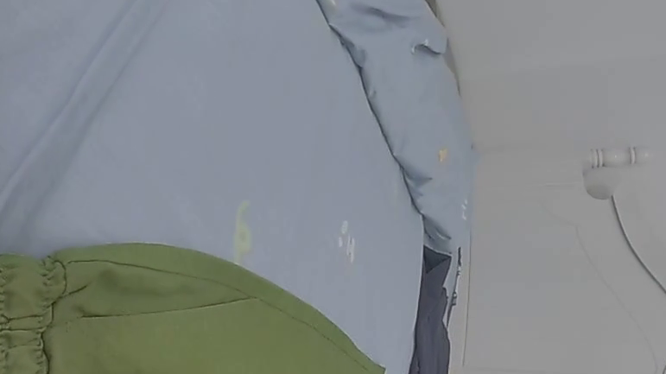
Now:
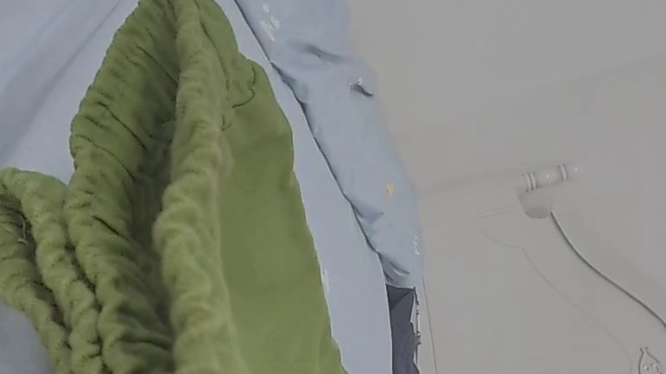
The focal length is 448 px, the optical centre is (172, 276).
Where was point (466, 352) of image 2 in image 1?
[498, 321]
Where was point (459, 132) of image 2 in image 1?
[535, 92]
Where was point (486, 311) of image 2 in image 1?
[527, 284]
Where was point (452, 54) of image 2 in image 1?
[538, 9]
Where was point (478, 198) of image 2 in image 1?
[541, 166]
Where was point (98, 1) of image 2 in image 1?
[146, 4]
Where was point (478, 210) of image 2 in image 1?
[539, 178]
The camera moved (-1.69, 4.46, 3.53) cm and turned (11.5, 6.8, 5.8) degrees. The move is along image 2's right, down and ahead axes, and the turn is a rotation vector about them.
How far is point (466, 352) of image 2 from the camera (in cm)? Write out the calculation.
In image 1: (498, 321)
Lens distortion: too large to triangulate
Depth ≈ 98.1 cm
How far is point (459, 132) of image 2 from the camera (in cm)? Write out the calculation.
In image 1: (535, 92)
Lens distortion: too large to triangulate
Depth ≈ 143.1 cm
